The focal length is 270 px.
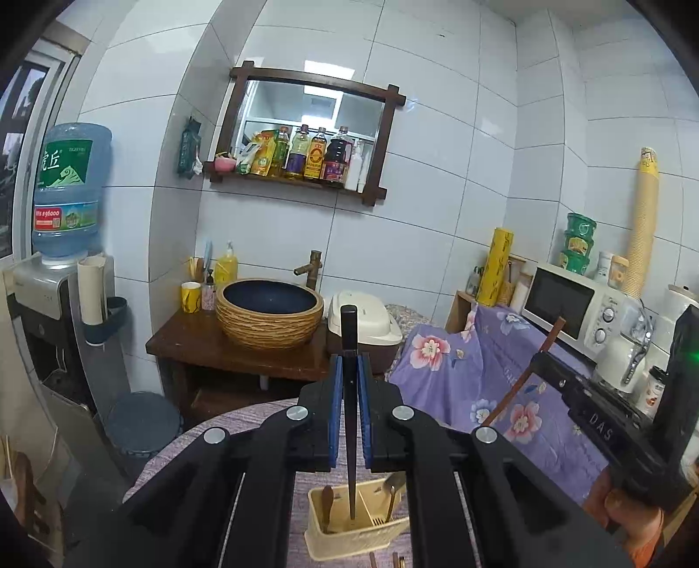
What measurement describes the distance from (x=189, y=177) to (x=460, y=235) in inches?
48.41

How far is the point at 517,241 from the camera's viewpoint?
1152mm

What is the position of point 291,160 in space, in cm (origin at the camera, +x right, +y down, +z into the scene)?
(-22.8, -51.9, 93.6)

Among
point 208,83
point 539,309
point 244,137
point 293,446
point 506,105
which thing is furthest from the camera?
point 506,105

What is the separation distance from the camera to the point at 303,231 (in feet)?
3.675

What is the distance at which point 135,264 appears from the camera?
649 mm

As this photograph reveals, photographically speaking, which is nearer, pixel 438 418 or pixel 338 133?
pixel 438 418

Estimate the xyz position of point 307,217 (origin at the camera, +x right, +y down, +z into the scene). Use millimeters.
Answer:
(-181, -324, 1104)

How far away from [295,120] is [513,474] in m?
1.247

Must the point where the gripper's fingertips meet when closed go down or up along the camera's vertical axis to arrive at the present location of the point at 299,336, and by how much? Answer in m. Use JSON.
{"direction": "down", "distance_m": 0.103}

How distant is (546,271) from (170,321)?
58.24 inches

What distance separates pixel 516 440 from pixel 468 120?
1423 mm

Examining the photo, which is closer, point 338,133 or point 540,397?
point 540,397

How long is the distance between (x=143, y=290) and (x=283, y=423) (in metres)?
0.893

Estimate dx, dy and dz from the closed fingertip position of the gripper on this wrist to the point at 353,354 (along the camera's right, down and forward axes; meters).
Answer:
(0.002, -0.006, -0.006)

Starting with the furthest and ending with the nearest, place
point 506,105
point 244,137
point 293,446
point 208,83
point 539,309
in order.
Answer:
point 506,105
point 244,137
point 539,309
point 208,83
point 293,446

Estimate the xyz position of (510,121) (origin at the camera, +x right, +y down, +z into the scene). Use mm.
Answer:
(908, -972, 1076)

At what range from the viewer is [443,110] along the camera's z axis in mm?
1024

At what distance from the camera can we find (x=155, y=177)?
1.920ft

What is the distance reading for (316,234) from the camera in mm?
1135

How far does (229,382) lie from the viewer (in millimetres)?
992

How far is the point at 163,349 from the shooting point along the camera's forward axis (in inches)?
27.02

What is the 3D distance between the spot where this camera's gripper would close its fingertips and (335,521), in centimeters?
32.9

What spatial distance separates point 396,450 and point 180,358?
855 millimetres

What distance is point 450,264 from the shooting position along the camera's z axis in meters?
1.288

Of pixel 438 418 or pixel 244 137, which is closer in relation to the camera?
pixel 438 418

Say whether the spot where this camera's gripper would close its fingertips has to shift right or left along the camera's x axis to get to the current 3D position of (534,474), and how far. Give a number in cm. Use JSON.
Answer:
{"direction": "right", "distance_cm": 4.9}
